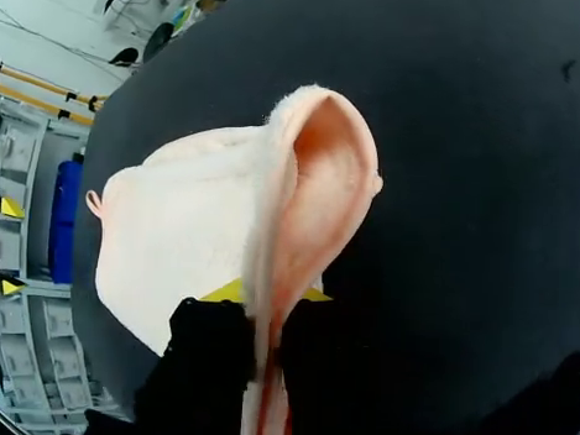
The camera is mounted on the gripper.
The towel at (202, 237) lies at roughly 0.17 m from the camera.
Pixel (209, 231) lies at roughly 0.17 m from the camera.
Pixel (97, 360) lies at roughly 0.40 m from the camera.
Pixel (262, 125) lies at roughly 0.19 m from the camera.
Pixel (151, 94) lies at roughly 0.32 m from the camera.
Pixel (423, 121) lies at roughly 0.12 m from the camera.
